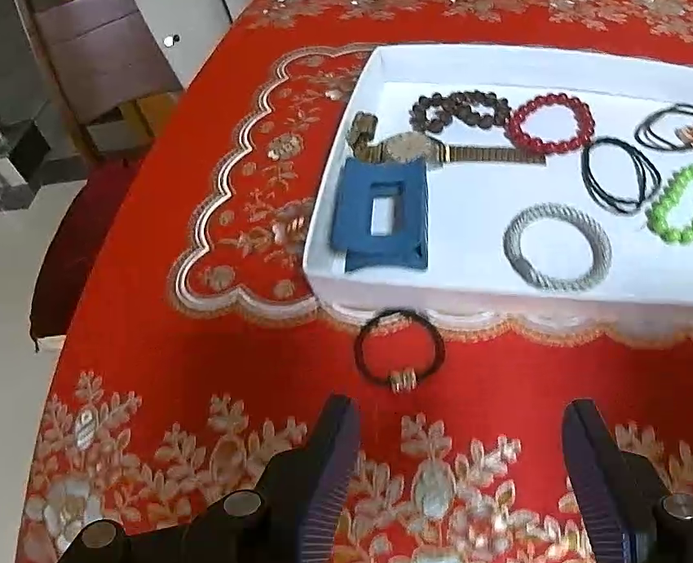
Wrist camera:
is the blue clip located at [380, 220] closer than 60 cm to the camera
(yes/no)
yes
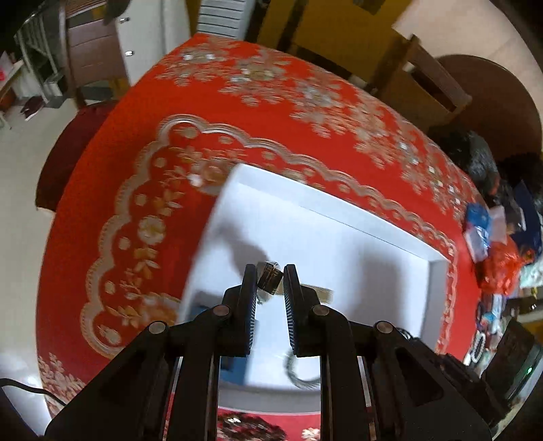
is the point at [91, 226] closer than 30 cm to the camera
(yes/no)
yes
